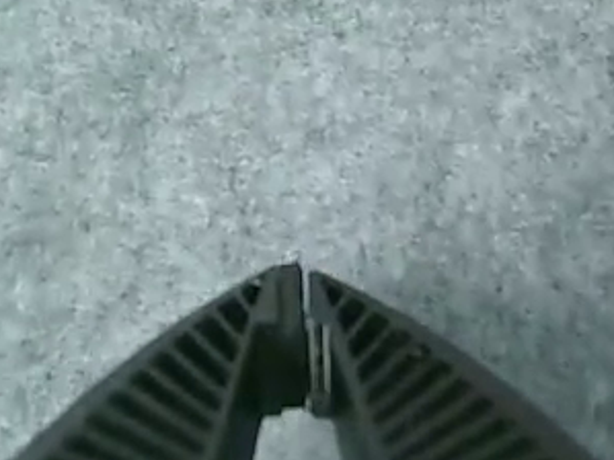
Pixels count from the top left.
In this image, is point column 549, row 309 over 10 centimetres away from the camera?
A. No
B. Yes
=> B. Yes
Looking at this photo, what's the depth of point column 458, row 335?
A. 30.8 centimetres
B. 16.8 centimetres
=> B. 16.8 centimetres
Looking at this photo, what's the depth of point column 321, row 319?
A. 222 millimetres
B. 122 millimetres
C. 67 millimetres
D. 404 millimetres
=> B. 122 millimetres
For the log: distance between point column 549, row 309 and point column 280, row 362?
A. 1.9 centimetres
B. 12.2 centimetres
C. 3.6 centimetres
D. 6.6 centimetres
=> D. 6.6 centimetres
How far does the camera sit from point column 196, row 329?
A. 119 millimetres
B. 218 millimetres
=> A. 119 millimetres
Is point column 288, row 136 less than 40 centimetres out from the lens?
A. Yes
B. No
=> A. Yes
